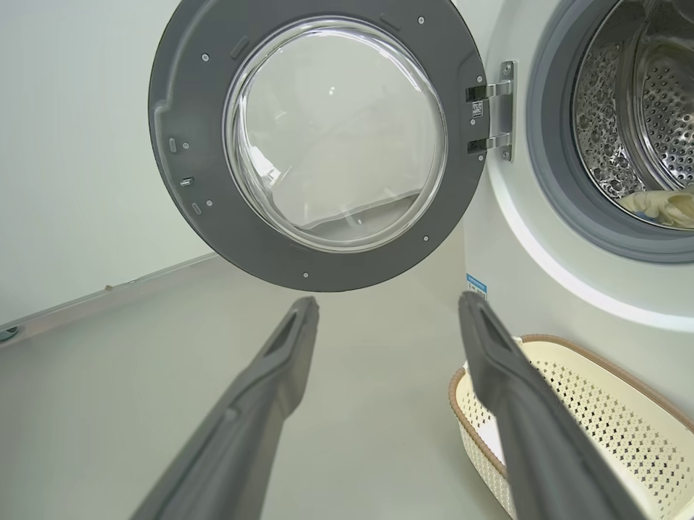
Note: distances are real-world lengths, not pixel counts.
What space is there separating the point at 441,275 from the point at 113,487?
2.815 ft

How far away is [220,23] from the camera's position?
0.397 m

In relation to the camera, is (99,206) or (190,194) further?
(99,206)

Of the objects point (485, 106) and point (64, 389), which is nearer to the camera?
point (485, 106)

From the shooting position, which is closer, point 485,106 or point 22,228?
point 485,106

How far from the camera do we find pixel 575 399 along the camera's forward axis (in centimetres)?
54.0

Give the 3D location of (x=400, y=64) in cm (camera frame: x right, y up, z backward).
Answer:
(6.4, 23.4, -42.4)

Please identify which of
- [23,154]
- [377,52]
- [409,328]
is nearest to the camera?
[377,52]

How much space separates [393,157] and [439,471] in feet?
1.584

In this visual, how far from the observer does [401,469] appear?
1.858 feet

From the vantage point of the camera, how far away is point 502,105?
20.06 inches

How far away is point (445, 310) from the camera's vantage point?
2.933 feet

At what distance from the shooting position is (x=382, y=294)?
39.83 inches

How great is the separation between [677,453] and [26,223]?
1.539 metres

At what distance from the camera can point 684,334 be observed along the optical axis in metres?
0.362

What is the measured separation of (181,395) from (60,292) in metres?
0.681

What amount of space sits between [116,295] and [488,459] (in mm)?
1343

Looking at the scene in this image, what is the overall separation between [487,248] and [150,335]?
0.928 m

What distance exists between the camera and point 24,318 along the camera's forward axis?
119.1 centimetres

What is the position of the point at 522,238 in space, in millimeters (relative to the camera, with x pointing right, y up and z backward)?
(290, 35, -564)

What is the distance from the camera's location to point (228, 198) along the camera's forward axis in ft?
1.590

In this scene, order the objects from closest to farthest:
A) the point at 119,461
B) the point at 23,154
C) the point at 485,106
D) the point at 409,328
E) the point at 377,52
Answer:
the point at 377,52 → the point at 485,106 → the point at 119,461 → the point at 409,328 → the point at 23,154

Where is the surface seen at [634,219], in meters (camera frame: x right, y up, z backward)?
(0.404, 0.057, -0.456)
